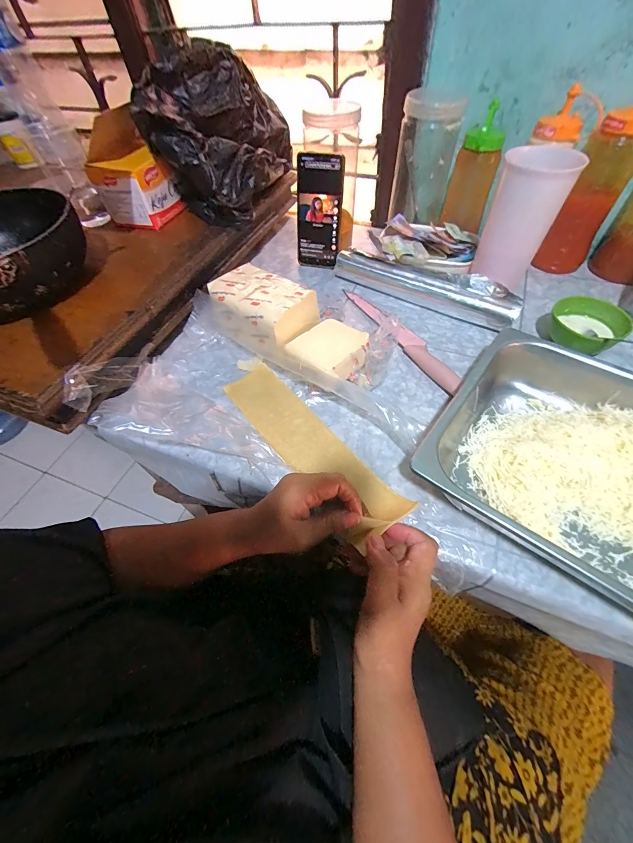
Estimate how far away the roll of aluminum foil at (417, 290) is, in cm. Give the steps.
Opposite edges: (336, 256), (519, 315)
Real size across the line of sight: about 31.2 cm
Apparent size = sqrt((519 - 336)^2 + (315 - 256)^2) = 192 px
Focal length: about 330 px
Depth = focal length * real size / apparent size = 330 * 31.2 / 192 = 53.6 cm
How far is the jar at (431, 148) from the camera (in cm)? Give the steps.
Opposite edges: (440, 92), (409, 222)
Real size across the line of sight: about 22.9 cm
Apparent size = sqrt((440 - 409)^2 + (222 - 92)^2) = 134 px
Depth = focal length * real size / apparent size = 330 * 22.9 / 134 = 56.4 cm
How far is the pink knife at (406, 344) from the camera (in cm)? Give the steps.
Opposite edges: (349, 291), (453, 394)
Real size across the line of sight: about 22.2 cm
Apparent size = sqrt((453 - 349)^2 + (394 - 291)^2) = 146 px
Depth = focal length * real size / apparent size = 330 * 22.2 / 146 = 50.2 cm
